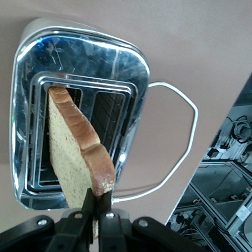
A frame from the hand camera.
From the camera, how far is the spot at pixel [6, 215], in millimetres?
489 millimetres
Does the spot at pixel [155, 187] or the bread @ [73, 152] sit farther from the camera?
the spot at pixel [155, 187]
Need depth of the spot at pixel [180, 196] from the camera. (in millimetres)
756 millimetres
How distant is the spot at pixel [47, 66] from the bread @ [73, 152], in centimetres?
9.0 centimetres
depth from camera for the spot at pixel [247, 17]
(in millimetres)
475 millimetres
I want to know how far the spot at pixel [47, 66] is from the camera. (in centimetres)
19.2 centimetres
